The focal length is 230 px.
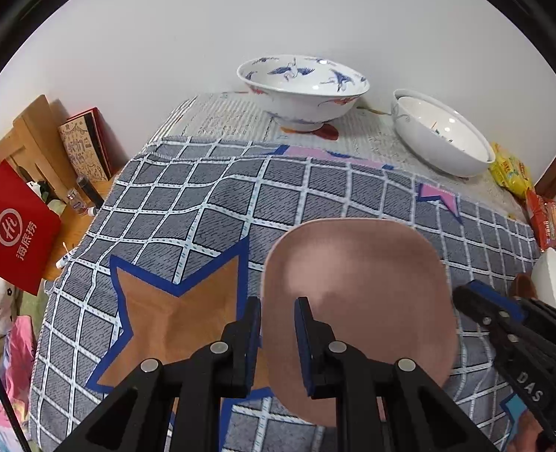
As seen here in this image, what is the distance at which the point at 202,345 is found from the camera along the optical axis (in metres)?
0.14

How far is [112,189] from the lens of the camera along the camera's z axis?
9.12 inches

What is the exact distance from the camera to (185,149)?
10.78 inches

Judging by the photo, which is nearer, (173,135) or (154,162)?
(154,162)

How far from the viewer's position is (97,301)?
143 mm

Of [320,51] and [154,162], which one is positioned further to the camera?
[320,51]

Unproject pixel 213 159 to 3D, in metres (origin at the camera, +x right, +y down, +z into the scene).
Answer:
(-0.075, -0.079, 0.255)

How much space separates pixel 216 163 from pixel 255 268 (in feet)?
0.44

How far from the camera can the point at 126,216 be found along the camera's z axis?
209 mm

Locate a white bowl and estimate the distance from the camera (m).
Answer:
(440, 137), 0.218 m

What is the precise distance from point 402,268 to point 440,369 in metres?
0.09

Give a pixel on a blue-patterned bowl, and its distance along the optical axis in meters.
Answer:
(303, 88), 0.339 meters

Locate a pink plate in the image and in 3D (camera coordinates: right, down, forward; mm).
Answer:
(358, 296), at (60, 51, 157)

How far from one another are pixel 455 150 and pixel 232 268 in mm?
295

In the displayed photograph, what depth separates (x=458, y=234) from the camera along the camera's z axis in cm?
21.8

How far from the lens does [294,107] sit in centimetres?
24.2

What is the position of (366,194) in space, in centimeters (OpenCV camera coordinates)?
(9.0, -3.3, 22.0)

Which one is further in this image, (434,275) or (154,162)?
(154,162)

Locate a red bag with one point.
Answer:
(16, 226)

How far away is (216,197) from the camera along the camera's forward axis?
0.653 ft

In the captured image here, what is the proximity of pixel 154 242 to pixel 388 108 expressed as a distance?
17.56 inches
